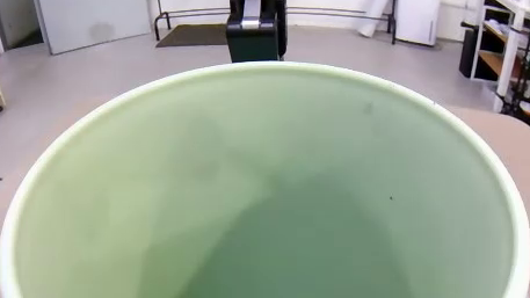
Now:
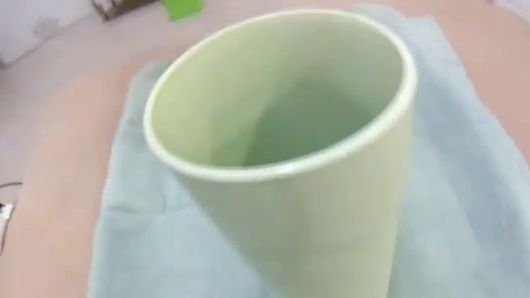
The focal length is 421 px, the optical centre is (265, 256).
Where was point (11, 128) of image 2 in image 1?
[34, 115]
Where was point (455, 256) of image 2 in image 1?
out of view
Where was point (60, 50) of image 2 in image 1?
[108, 58]
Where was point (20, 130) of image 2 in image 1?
[41, 121]
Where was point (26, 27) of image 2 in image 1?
[84, 23]
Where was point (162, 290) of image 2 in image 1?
out of view
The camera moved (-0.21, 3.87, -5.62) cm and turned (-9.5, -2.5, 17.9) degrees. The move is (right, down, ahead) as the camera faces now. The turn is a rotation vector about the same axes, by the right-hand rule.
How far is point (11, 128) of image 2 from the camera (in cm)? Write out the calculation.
Same point in image 1: (34, 115)
Lens distortion: too large to triangulate
Depth ≈ 245.1 cm
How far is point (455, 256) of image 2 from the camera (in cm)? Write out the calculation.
Same point in image 1: out of view, so can't triangulate
Depth ≈ 24.0 cm
